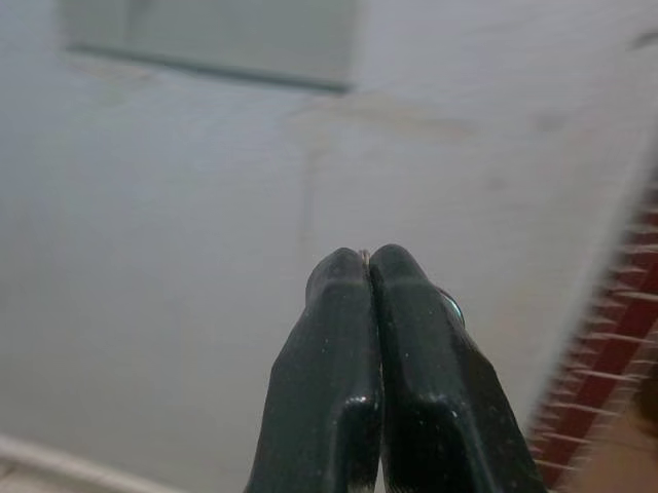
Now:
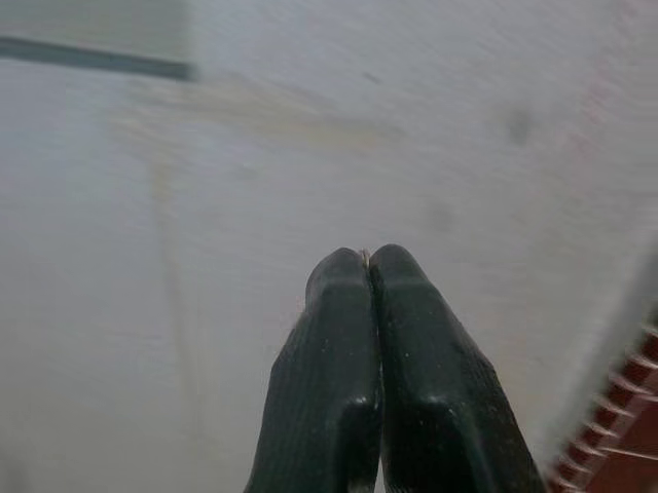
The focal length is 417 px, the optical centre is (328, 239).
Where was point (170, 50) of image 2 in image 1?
[232, 57]
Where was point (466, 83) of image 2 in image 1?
[414, 59]
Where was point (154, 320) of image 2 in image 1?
[219, 253]
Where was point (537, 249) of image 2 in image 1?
[474, 164]
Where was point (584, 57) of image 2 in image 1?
[481, 37]
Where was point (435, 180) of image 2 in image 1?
[403, 124]
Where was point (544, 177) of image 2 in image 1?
[470, 114]
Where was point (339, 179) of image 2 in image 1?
[343, 130]
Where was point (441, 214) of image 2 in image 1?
[410, 146]
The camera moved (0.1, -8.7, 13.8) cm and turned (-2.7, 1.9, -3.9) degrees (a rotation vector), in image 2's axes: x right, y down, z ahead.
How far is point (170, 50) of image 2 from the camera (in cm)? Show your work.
Match in image 1: (232, 57)
Lens distortion: small
With the camera's turn undone = (232, 57) rotated by (2.7, -1.9, 3.9) degrees = (229, 25)
Disparity in x = 229 - 170 = 59 px
Pixels from centre = 229 - 328 = -99 px
Depth = (focal length * move right - pixels from centre * move ahead) / disparity = (417 * 0.1 - (-99) * 13.8) / 59 = (41.7 - (-1366.2)) / 59 = 1407.9 / 59 = 23.9 cm
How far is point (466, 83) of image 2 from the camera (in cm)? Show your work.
Match in image 1: (414, 59)
Lens distortion: small
With the camera's turn undone = (414, 59) rotated by (2.7, -1.9, 3.9) degrees = (414, 42)
Disparity in x = 414 - 466 = -52 px
Pixels from centre = 414 - 328 = 86 px
Depth = (focal length * move right - pixels from centre * move ahead) / disparity = (417 * 0.1 - 86 * 13.8) / (-52) = (41.7 - 1186.8) / (-52) = -1145.1 / (-52) = 22.0 cm
